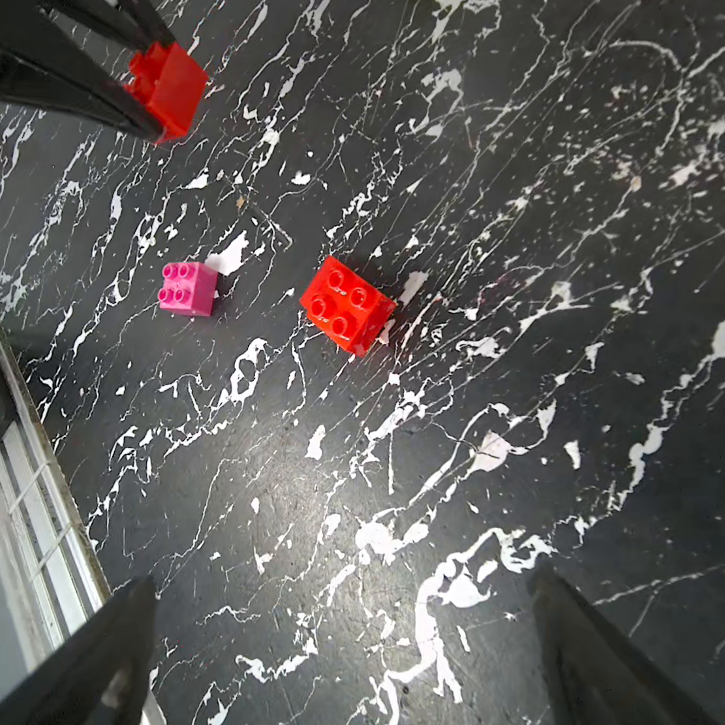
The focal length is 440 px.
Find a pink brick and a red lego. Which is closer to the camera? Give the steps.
Pink brick: pixel (188, 293), depth ~ 29.8 cm
Red lego: pixel (348, 309), depth ~ 21.8 cm
Compare the depths: 21.8 < 29.8
Closer to the camera: red lego
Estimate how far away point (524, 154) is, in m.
0.232
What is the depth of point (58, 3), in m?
0.185
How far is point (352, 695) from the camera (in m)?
0.221
